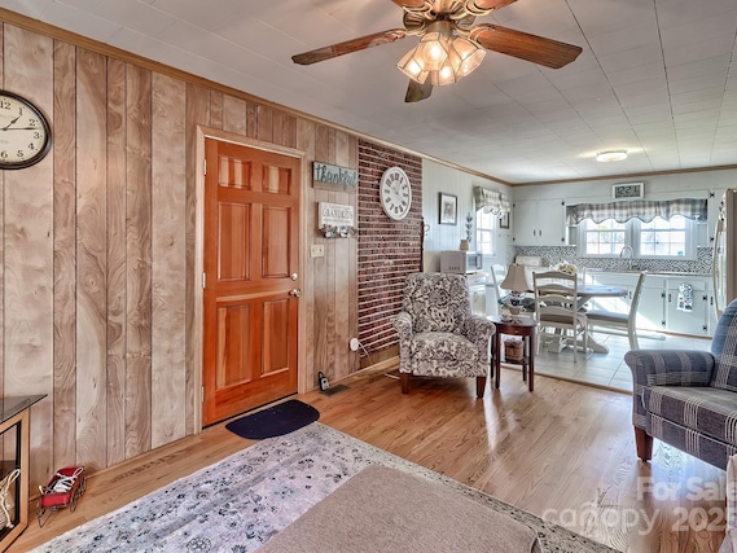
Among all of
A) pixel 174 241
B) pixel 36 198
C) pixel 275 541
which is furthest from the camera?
pixel 174 241

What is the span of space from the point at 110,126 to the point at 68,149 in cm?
27

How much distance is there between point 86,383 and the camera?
218 centimetres

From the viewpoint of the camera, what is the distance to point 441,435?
275 centimetres

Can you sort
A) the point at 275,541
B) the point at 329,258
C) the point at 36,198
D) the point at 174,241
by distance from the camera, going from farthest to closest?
the point at 329,258 → the point at 174,241 → the point at 36,198 → the point at 275,541

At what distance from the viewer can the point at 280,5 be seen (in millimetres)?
1837

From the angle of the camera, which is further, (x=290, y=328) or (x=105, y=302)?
(x=290, y=328)

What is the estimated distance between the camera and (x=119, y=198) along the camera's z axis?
7.49 ft

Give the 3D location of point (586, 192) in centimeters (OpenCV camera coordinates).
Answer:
(350, -136, 668)

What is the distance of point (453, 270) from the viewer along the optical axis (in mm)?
5126

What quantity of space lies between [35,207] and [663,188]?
287 inches

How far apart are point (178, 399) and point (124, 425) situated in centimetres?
33

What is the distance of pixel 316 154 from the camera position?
352cm

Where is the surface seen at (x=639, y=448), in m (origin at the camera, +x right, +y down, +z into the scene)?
(1.59, 1.01, 2.44)

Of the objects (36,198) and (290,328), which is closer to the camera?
(36,198)

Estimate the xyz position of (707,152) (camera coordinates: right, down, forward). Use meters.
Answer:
(3.88, -1.42, 4.78)

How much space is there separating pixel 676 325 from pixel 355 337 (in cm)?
481

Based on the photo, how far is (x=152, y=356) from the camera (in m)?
2.46

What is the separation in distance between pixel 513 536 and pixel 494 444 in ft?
5.21

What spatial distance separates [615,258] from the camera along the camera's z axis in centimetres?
663

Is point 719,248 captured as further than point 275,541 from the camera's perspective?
Yes

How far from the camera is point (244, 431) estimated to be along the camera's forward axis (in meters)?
2.74

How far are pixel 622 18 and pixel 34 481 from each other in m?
3.64
